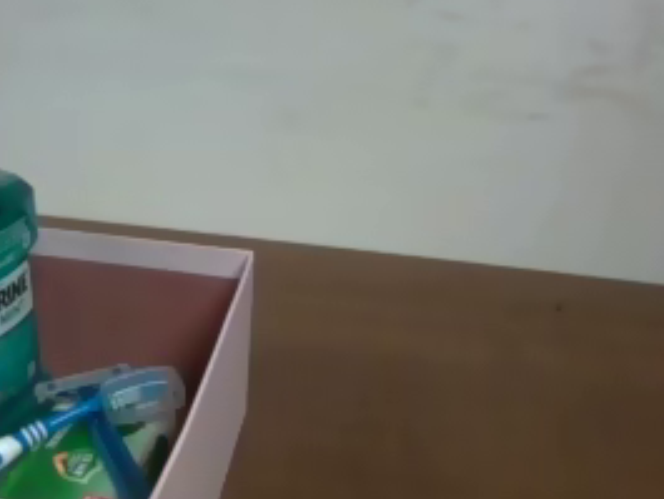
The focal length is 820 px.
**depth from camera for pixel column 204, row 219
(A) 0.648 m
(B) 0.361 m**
(A)

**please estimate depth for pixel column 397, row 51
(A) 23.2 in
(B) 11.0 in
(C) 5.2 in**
(A)

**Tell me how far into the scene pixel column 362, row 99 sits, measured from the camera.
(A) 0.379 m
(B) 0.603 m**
(B)

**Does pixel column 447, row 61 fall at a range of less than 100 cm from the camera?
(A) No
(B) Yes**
(B)

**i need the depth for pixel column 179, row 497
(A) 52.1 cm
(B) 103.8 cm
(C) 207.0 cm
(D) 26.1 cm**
(D)

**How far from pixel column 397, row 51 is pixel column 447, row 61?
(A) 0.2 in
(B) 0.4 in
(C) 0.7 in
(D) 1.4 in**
(D)

